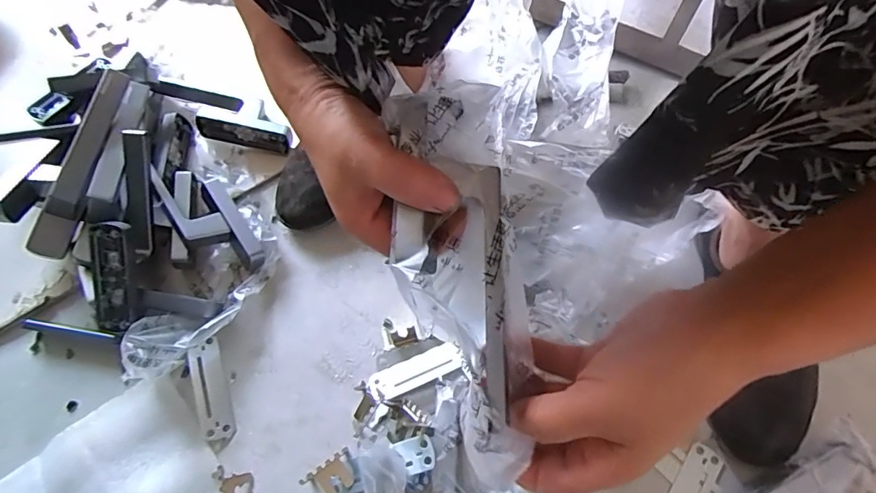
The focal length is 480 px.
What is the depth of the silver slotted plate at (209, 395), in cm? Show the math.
Edges: (202, 342), (221, 449)
Physical size ≈ 9.9 cm
Apparent size = √((221 − 202)² + (449 − 342)²) = 109 px
Depth = focal length × physical size ÷ apparent size = 480 × 9.9 ÷ 109 = 43.6 cm
